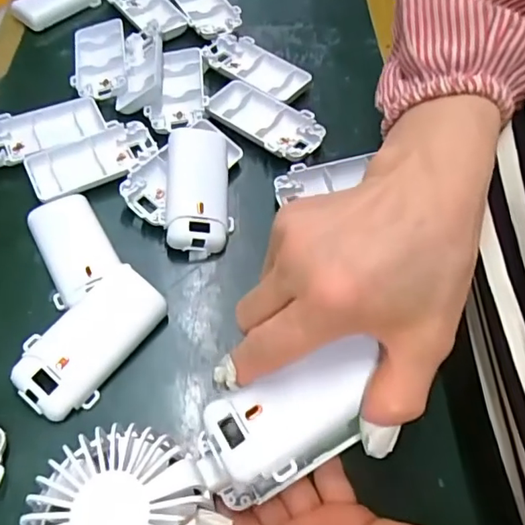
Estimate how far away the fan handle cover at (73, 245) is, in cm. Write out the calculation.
Endpoints: (36, 207), (81, 299)
True size: about 6.8 cm
Size in the image = sqrt((81 - 36)^2 + (299 - 207)^2) = 102 px
Focal length: about 520 px
Distance from the camera = focal length * true size / size in the image = 520 * 6.8 / 102 = 34.7 cm
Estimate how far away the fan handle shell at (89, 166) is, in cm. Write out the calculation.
Endpoints: (31, 182), (153, 138)
True size: about 9.6 cm
Size in the image = sqrt((153 - 31)^2 + (182 - 138)^2) = 130 px
Distance from the camera = focal length * true size / size in the image = 520 * 9.6 / 130 = 38.4 cm
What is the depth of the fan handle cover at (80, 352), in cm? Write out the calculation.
Endpoints: (28, 404), (149, 283)
True size: about 10.2 cm
Size in the image = sqrt((149 - 28)^2 + (404 - 283)^2) = 171 px
Distance from the camera = focal length * true size / size in the image = 520 * 10.2 / 171 = 31.0 cm
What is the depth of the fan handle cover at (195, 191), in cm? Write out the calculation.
Endpoints: (206, 130), (206, 257)
True size: about 9.0 cm
Size in the image = 257 - 130 = 127 px
Distance from the camera = focal length * true size / size in the image = 520 * 9.0 / 127 = 36.9 cm
